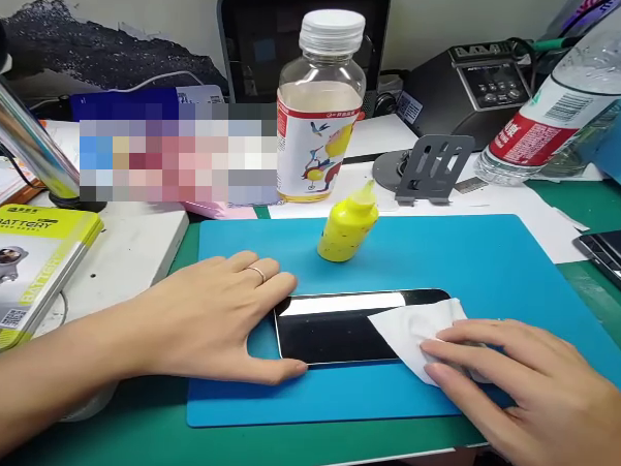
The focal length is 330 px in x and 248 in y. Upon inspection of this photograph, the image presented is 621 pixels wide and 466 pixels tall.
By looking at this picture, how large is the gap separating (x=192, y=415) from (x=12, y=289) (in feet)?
0.584

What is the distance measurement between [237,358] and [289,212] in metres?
0.209

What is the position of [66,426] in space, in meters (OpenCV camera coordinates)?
(-0.164, 0.172, 0.176)

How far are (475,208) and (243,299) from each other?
290 millimetres

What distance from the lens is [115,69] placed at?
419mm

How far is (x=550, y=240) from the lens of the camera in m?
0.357

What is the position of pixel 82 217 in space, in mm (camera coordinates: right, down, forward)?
(-199, -18, 264)

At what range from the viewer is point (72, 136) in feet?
1.158

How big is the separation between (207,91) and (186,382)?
0.441 meters

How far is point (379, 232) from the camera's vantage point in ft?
1.141

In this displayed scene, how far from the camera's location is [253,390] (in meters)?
0.205

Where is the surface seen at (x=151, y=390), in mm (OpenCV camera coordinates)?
(-110, 145, 196)

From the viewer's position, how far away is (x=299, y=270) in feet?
0.998

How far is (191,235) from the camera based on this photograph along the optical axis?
307mm

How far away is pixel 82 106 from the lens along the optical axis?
390 millimetres

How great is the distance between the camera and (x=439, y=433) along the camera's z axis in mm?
203

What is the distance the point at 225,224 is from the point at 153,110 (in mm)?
238
